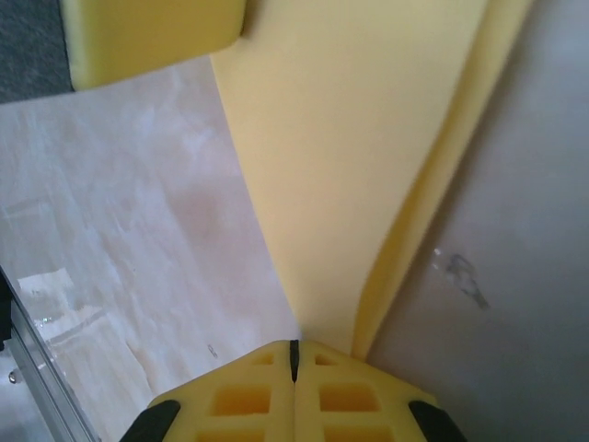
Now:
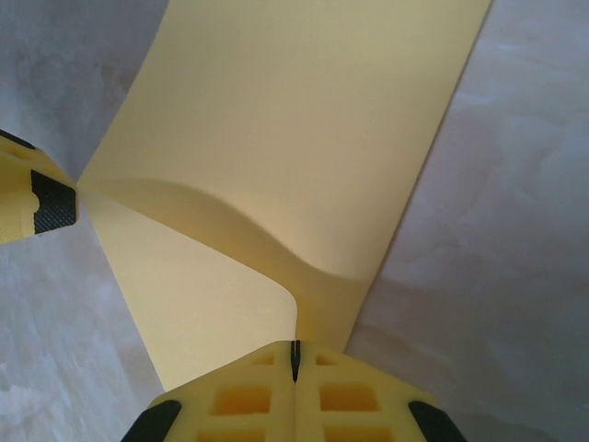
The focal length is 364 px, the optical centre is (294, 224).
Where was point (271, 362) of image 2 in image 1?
on the gripper
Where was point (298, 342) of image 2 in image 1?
on the gripper
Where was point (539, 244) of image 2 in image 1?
out of view
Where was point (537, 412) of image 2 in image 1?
out of view
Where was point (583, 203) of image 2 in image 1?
out of view
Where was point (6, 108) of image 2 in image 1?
out of view
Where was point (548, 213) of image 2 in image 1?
out of view
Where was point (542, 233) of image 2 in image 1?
out of view
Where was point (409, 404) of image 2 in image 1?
on the gripper
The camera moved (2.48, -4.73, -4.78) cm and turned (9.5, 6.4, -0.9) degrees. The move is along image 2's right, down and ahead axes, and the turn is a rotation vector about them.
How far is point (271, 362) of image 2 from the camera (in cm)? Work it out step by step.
Same point in image 1: it moves with the camera, so can't triangulate
Estimated depth ≈ 8.1 cm
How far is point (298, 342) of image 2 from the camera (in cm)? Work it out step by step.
Same point in image 1: it moves with the camera, so can't triangulate
Estimated depth ≈ 8.9 cm
